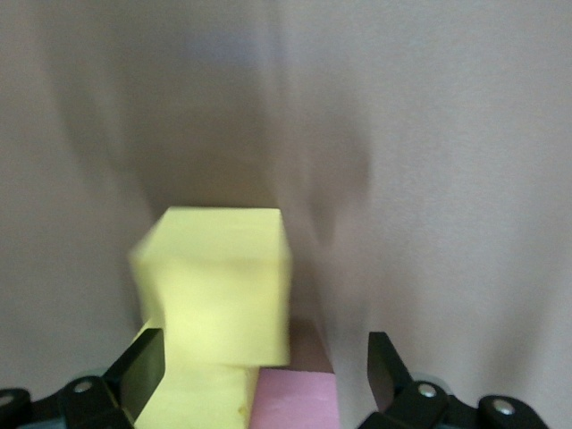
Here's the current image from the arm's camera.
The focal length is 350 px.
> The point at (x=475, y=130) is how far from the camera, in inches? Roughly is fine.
Looks like 7 in.
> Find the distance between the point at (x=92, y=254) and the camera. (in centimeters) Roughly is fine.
It's 22 cm away.
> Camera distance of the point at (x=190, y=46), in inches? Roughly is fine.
About 7 in from the camera.
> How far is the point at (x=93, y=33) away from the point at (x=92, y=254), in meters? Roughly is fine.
Looks like 0.13 m.
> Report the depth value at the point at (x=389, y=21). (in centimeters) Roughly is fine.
The depth is 16 cm.
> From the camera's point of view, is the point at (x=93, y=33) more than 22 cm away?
No
